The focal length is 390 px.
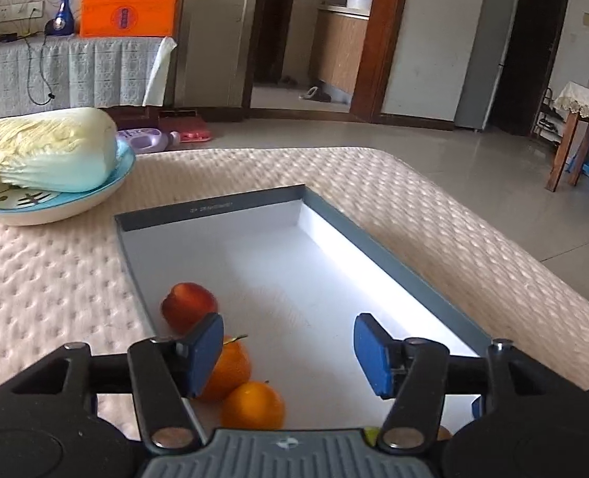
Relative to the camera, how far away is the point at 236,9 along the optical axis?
1.793 meters

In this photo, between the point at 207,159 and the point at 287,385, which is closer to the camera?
the point at 287,385

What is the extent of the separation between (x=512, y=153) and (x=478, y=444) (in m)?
3.476

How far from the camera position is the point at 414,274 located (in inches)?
10.20

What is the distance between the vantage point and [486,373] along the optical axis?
0.273 ft

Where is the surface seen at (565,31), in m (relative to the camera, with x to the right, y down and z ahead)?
(2.902, -2.187, 2.960)

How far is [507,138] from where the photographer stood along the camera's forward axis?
338.4 cm

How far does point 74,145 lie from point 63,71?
4.447 feet

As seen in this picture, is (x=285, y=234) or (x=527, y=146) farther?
(x=527, y=146)

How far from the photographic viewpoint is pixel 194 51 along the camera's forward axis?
1.826 m

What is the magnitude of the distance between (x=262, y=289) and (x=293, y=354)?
0.063 meters

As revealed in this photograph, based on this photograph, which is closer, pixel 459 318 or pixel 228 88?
pixel 459 318

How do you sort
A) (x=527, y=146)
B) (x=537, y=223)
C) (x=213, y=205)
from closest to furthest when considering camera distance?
1. (x=213, y=205)
2. (x=537, y=223)
3. (x=527, y=146)

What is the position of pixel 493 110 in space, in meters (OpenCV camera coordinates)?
(2.025, -1.291, 3.446)

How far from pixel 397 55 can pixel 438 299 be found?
2569mm

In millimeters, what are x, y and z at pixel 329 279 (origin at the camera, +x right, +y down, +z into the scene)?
(28, 32, 308)

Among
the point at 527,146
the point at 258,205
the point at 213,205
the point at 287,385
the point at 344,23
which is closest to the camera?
the point at 287,385

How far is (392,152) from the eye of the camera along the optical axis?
2270 millimetres

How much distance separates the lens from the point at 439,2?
2240mm

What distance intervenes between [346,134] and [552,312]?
2193 millimetres

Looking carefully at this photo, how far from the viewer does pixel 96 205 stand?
0.344 metres

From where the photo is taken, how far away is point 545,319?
11.92 inches

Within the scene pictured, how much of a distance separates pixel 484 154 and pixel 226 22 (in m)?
2.078
